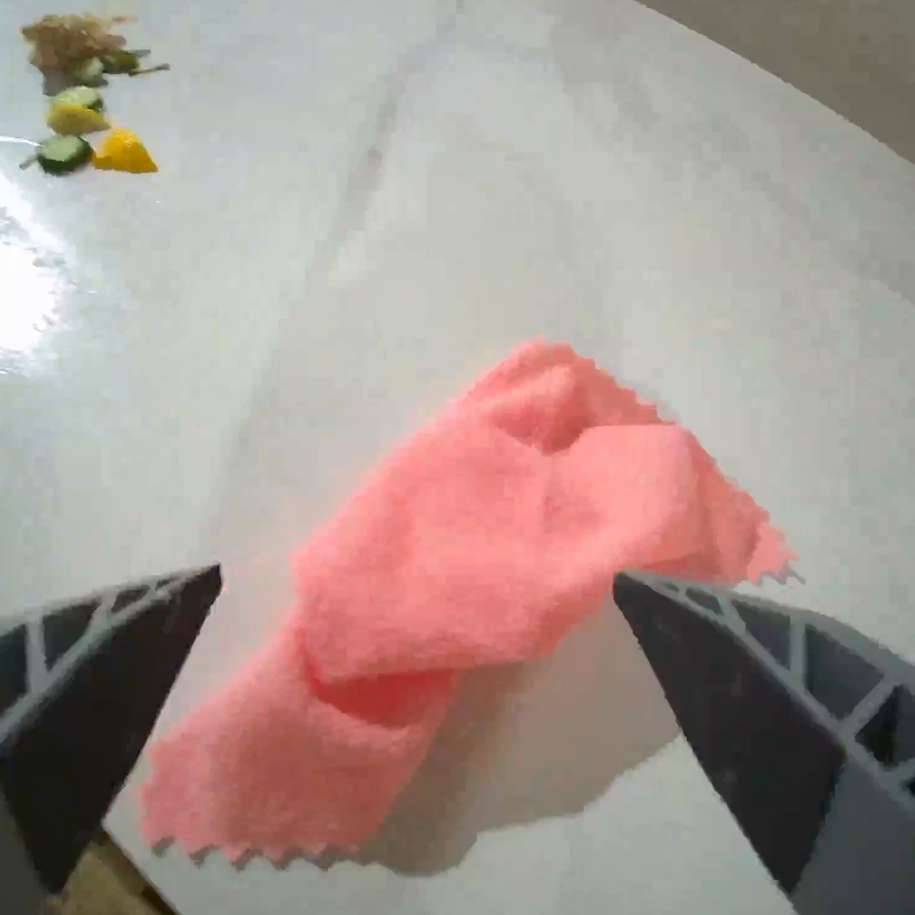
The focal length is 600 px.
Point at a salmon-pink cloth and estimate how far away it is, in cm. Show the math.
Location: (487, 534)
Edge pixels: (143, 790), (690, 433)
Apparent span = √((690 − 143)² + (790 − 433)²) = 653 px
Physical span ≈ 21.2 cm
Distance = focal length × physical span ÷ apparent span = 600 × 21.2 ÷ 653 = 19.5 cm
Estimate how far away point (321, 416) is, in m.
0.236
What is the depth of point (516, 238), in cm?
33.1
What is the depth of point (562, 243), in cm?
33.7
